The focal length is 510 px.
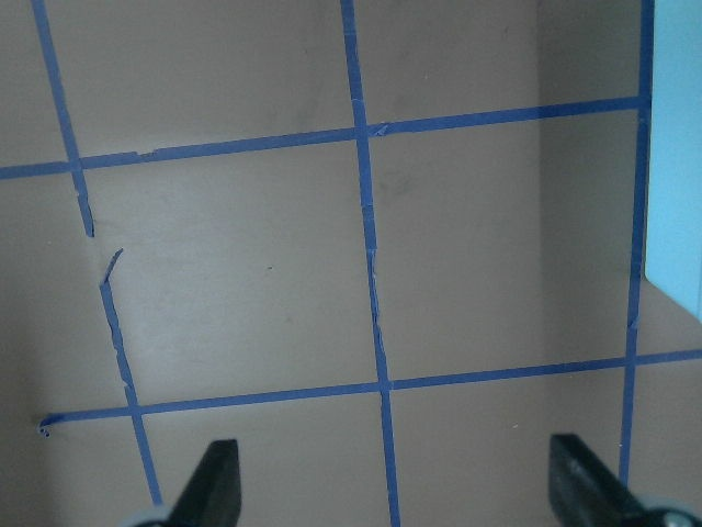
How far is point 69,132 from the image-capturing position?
16.92 inches

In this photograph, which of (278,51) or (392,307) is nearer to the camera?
(278,51)

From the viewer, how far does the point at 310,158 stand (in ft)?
1.437

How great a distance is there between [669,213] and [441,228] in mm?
183

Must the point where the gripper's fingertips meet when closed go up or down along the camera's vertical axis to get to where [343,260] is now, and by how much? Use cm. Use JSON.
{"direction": "up", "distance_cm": 6.0}

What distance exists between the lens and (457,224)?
0.455 meters

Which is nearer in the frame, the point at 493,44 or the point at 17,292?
the point at 493,44

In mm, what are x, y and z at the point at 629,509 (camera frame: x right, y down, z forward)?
(59, 53, 109)

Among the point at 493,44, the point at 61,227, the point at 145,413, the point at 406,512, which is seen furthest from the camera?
the point at 406,512

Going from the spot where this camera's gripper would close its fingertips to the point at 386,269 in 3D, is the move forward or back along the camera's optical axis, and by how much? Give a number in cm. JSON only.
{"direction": "forward", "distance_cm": 30.6}

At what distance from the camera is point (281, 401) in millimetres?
504

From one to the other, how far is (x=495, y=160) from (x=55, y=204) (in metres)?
0.386

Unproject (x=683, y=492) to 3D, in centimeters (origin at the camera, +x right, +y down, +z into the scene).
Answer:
(35.2, 24.4, 53.8)

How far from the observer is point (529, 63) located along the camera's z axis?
16.43 inches

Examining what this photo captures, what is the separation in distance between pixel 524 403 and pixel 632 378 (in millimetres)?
107

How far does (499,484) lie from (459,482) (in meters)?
0.043

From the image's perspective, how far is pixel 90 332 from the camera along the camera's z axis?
482mm

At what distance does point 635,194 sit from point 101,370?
520 mm

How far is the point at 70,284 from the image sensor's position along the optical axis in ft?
1.535

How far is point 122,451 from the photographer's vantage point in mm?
519

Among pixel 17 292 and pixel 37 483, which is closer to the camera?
pixel 17 292

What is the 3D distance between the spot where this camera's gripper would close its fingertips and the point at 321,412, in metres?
0.362

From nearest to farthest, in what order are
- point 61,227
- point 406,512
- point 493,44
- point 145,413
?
point 493,44, point 61,227, point 145,413, point 406,512

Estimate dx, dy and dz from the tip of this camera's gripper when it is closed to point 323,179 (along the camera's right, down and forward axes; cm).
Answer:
(-3.8, -13.1, 28.3)

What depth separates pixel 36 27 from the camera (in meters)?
0.407

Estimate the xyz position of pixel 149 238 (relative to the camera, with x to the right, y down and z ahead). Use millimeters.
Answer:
(-182, -22, 457)

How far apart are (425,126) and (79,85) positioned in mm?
288
